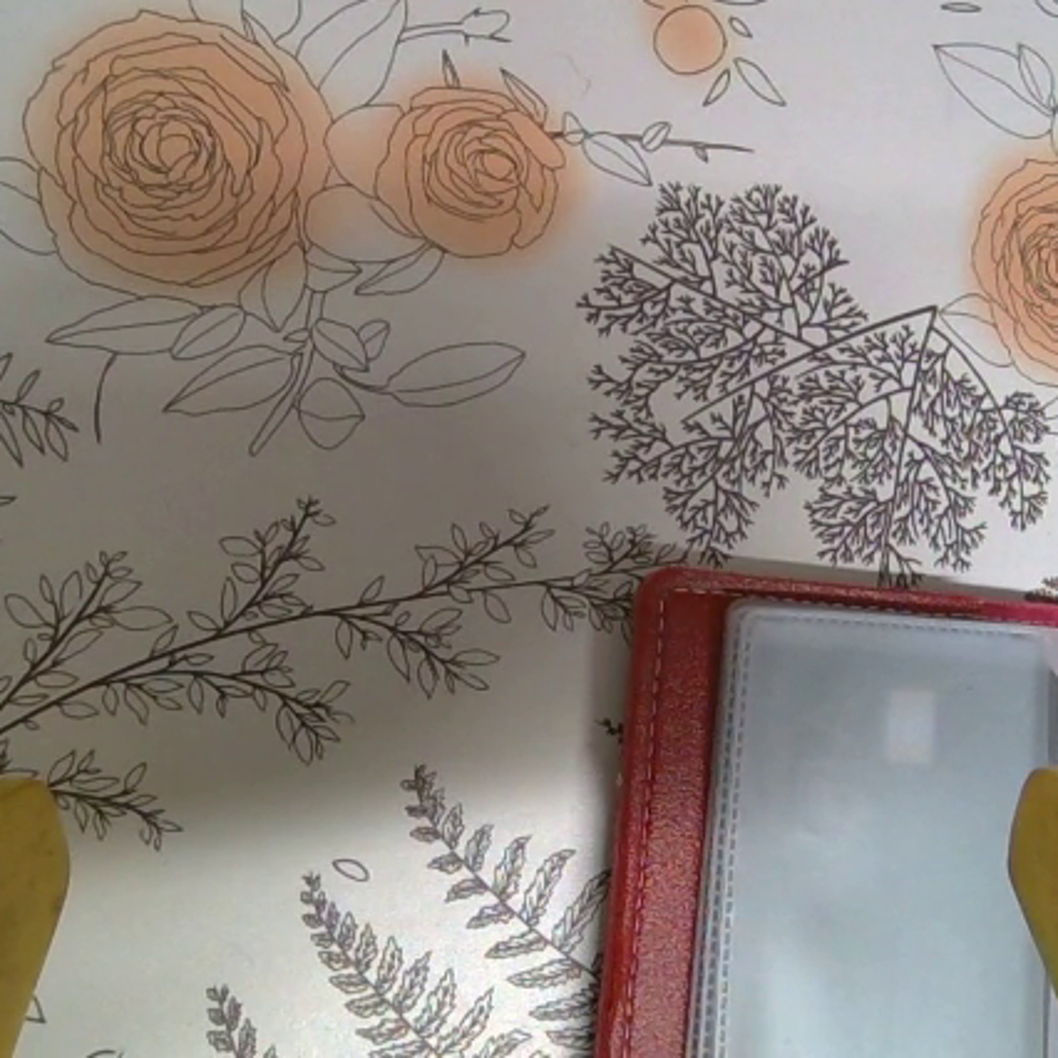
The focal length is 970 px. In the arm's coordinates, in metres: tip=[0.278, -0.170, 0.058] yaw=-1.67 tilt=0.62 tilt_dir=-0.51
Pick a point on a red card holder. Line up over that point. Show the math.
Red card holder: pixel (681, 604)
Going straight down, the gripper lands at: (455, 742)
Offset right in the image ≈ 0.031 m
Offset up in the image ≈ 0.018 m
Image right, in the arm's axes = (cos(yaw), sin(yaw)) = (cos(-1.67), sin(-1.67)) = (-0.099, -0.995)
Image up, in the arm's axes = (-sin(yaw), cos(yaw)) = (0.995, -0.099)
Move = offset right × image right + offset up × image up = 0.031 × (-0.099, -0.995) + 0.018 × (0.995, -0.099) = (0.015, -0.033) m
New position = tip + move = (0.278, -0.170) + (0.015, -0.033) = (0.293, -0.203) m
Length of the move = √(0.015² + (-0.033)²) = 0.036 m
Lined up before the move (within 0.02 m)? 0.036 ≥ 0.02, so no
